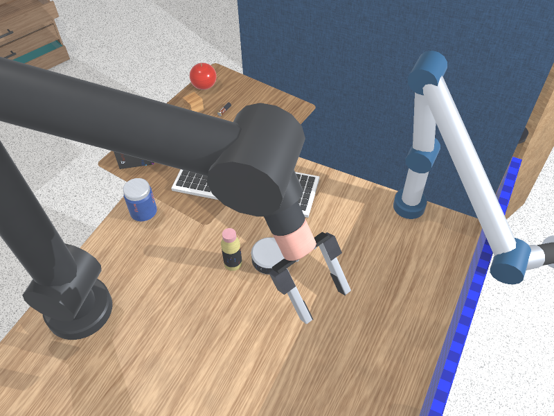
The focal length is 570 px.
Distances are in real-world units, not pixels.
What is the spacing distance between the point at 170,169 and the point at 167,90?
1.46m

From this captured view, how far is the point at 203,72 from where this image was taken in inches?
65.30

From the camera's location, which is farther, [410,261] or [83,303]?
[410,261]

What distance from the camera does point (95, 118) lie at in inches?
29.42

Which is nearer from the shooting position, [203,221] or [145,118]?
[145,118]

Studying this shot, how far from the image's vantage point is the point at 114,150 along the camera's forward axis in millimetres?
778

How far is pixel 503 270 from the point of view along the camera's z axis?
41.11 inches

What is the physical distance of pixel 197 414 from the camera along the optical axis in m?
1.12

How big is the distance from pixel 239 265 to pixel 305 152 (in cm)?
81.5

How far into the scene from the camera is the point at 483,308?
208.8 centimetres

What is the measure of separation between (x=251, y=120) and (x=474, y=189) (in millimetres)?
498

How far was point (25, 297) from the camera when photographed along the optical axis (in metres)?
1.13

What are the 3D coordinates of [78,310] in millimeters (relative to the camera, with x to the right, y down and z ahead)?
(-399, 207, 1153)

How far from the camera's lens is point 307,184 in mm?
1456

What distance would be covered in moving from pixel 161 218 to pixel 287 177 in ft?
2.32

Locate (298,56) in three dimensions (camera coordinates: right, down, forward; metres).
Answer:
(0.066, -0.457, 1.732)

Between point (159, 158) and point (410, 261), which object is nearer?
point (159, 158)

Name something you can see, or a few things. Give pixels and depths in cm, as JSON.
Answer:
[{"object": "can", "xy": [266, 254], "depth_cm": 130.3}, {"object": "bottle", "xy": [231, 249], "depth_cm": 125.4}, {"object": "jar", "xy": [139, 200], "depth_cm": 134.7}, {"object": "cube", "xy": [193, 102], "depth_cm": 162.1}]
